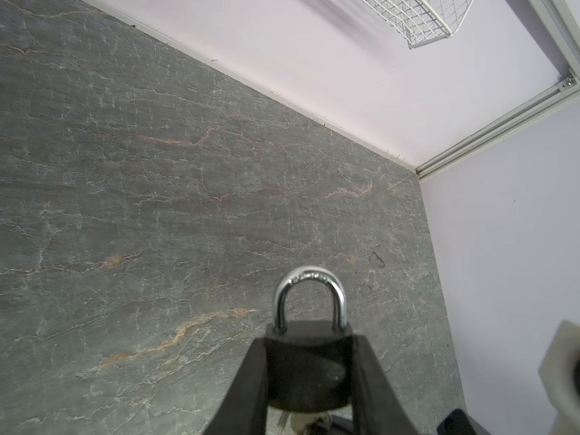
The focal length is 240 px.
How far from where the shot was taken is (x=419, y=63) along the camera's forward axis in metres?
0.490

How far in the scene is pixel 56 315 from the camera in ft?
0.870

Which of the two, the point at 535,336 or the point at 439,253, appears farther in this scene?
the point at 439,253

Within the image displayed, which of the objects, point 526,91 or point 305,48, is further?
point 526,91

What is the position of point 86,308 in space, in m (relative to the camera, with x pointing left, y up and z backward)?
(0.218, -0.091, -0.278)

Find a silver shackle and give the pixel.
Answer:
(309, 297)

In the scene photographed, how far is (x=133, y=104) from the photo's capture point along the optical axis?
0.377 m

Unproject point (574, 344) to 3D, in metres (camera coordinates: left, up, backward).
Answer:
(-0.108, -0.045, -0.087)

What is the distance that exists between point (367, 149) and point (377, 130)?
0.054 m

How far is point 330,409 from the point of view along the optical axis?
0.272 ft

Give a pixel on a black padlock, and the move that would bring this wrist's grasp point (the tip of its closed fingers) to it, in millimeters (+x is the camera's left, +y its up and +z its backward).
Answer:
[308, 361], offset (-1, 4, 12)

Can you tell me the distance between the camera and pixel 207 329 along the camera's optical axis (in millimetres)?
325

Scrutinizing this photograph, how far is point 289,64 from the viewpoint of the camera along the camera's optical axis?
1.643 ft

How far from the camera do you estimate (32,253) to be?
0.272m

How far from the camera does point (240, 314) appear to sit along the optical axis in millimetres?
351

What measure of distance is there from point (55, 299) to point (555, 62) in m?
0.900

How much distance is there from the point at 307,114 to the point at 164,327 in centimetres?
48.0

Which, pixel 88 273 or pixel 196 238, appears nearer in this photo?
pixel 88 273

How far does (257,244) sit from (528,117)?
27.72 inches
